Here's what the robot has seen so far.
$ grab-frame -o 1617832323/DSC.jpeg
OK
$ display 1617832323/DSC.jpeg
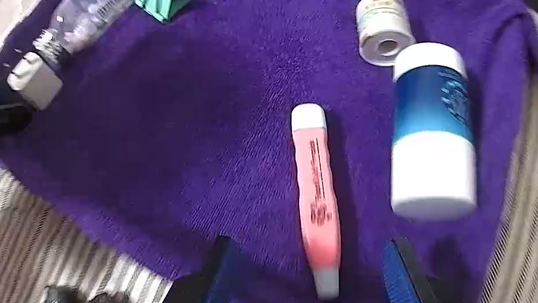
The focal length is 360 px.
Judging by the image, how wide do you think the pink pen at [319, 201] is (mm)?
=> approx. 16 mm
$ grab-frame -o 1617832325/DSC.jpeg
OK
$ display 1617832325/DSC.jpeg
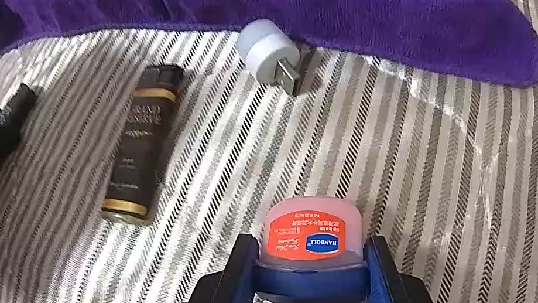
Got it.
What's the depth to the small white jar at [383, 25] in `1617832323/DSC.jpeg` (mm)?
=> approx. 171 mm
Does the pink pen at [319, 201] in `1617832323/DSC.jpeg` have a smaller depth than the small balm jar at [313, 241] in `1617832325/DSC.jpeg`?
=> nope
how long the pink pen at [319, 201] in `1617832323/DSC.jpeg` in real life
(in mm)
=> approx. 89 mm
